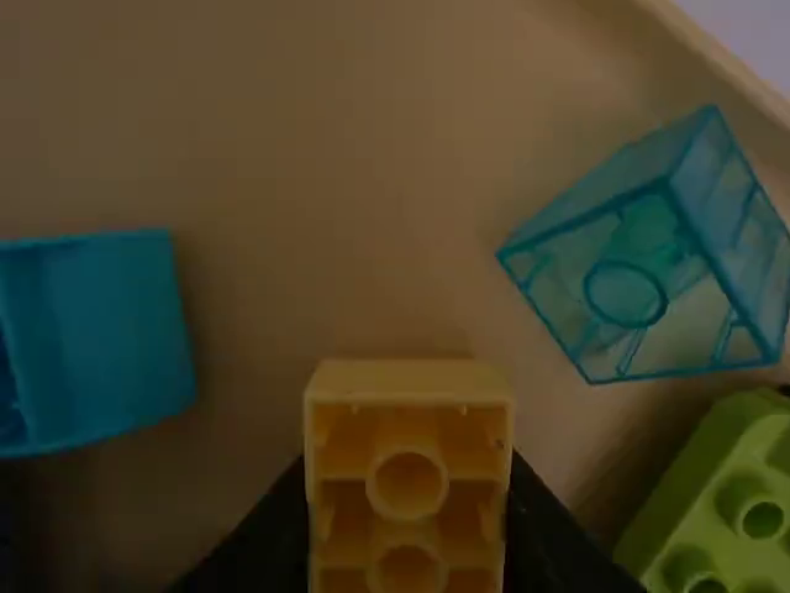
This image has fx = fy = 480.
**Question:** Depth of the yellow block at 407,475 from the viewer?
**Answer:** Somewhere near 7.6 centimetres.

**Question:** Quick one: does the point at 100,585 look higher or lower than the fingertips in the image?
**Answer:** The point at 100,585 is lower in the image.

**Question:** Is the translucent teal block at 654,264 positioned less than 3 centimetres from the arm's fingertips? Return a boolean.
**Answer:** false

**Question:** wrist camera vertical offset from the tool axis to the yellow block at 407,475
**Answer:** Offset is 1.5 centimetres up.

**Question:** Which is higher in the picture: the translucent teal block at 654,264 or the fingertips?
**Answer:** The translucent teal block at 654,264 is higher in the picture.

